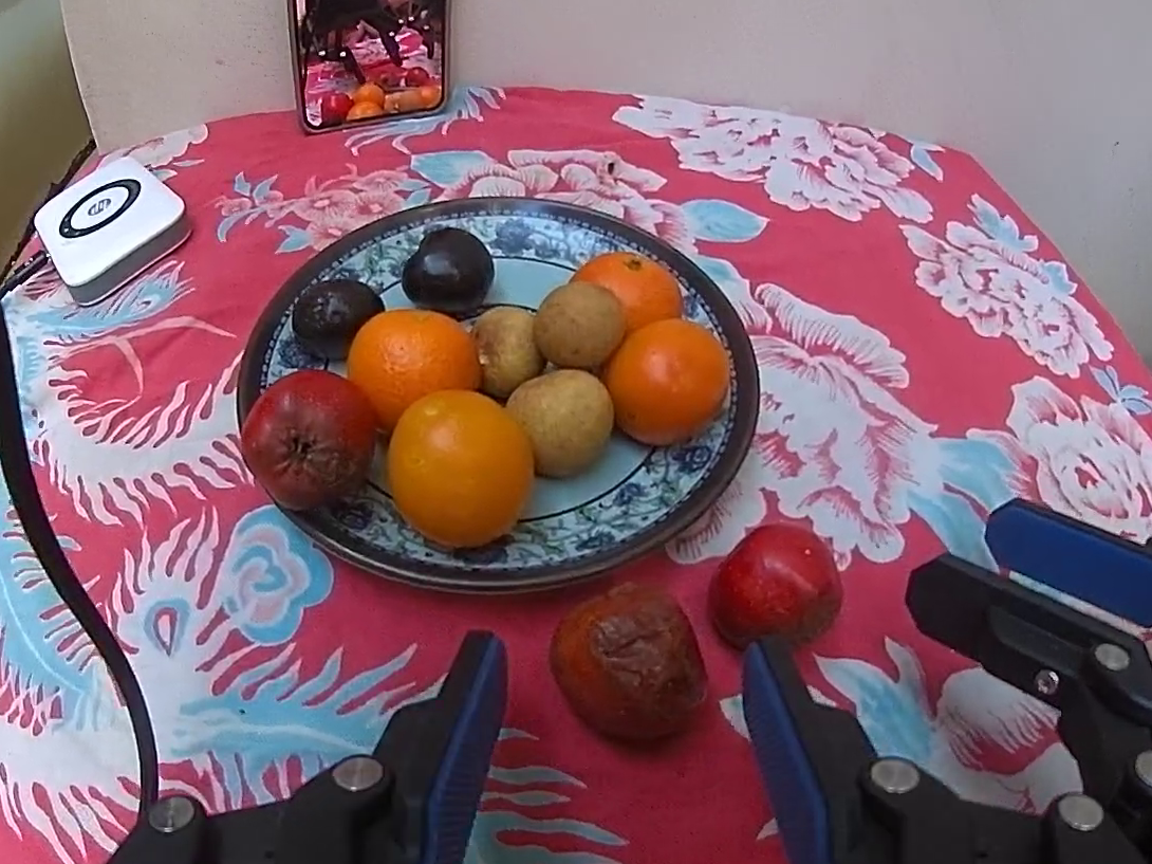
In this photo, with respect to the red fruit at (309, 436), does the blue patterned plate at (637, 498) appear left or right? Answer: Right
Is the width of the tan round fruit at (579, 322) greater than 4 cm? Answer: No
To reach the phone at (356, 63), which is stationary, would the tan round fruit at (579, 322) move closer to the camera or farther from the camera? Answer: Farther
